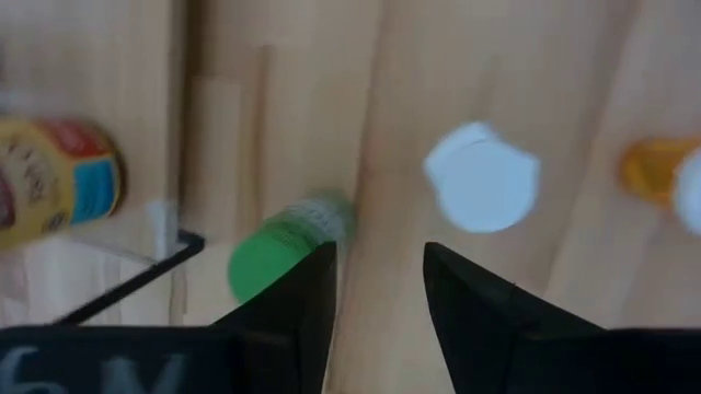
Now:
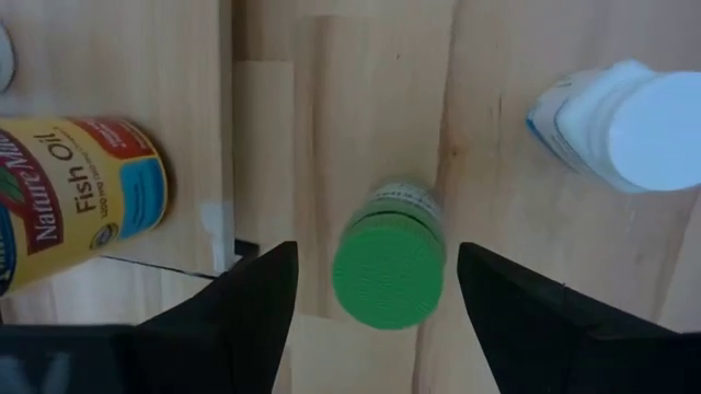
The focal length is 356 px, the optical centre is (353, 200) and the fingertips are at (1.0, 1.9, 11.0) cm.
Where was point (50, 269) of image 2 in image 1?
[6, 246]
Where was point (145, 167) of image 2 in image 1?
[97, 167]
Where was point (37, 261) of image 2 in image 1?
out of view
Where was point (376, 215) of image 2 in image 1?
[271, 225]
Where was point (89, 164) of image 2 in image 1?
[44, 163]
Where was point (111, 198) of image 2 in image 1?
[63, 191]
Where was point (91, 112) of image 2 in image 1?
[60, 110]
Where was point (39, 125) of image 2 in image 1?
[7, 127]
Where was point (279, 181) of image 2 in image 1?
[224, 183]
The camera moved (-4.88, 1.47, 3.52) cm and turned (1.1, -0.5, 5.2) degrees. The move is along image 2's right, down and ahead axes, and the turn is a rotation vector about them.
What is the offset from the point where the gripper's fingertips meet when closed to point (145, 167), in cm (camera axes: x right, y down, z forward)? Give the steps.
Match in image 1: (97, 167)
Lens distortion: small
Without the rotation = (97, 167) rotated by (-1.1, 0.5, -5.2) degrees = (100, 197)
Parallax in x = 100 - 145 = -45 px
Pixels from centre = 100 - 353 = -253 px
Depth = (focal length · move right - pixels from centre · move ahead) / parallax = (356 · (-4.88) - (-253) · 3.52) / (-45) = (-1737.28 - (-890.56)) / (-45) = -846.72 / (-45) = 18.8 cm
Right of the camera ≈ -11.1 cm
Down from the camera ≈ -1.7 cm
From the fingertips = (right, down, depth) - fingertips = (-11.1, -1.7, 18.8) - (1.0, 1.9, 11.0) = (-12.1, -3.6, 7.8) cm
Between the fingers? no
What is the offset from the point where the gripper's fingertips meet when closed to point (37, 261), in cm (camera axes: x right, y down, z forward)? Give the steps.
Match in image 1: out of view, so can't triangulate
Estimated depth ≈ 13.6 cm
Right of the camera = (x - centre x) · depth / focal length = (37 - 353) · 13.6 / 356 = -12.1 cm
Down from the camera = (y - centre y) · depth / focal length = (261 - 200) · 13.6 / 356 = 2.3 cm
From the fingertips = (right, down, depth) - fingertips = (-12.1, 2.3, 13.6) - (1.0, 1.9, 11.0) = (-13.1, 0.4, 2.6) cm
Between the fingers? no
